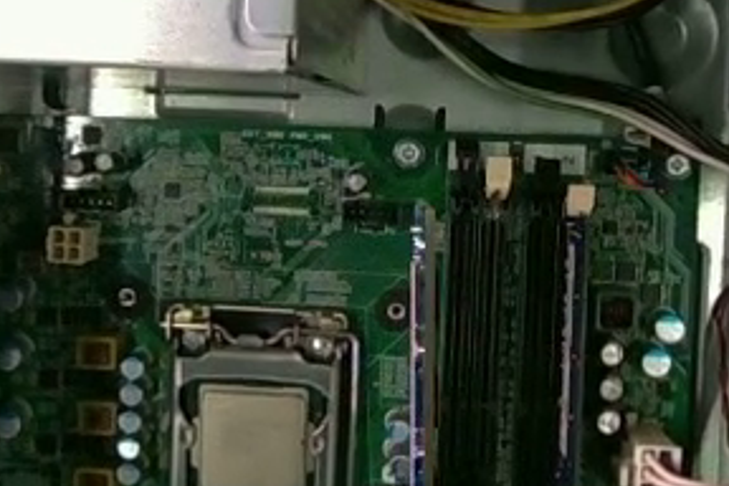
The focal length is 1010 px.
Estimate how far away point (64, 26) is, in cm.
13.6
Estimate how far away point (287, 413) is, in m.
0.272
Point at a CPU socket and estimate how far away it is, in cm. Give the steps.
Location: (267, 378)
Endpoints: (175, 429), (348, 429)
Size in the image = 348 - 175 = 173 px
Actual size: about 4.7 cm
Distance from the camera = focal length * actual size / size in the image = 1010 * 4.7 / 173 = 27.4 cm
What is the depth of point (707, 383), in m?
0.280
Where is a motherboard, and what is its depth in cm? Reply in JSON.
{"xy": [148, 345], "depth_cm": 27.9}
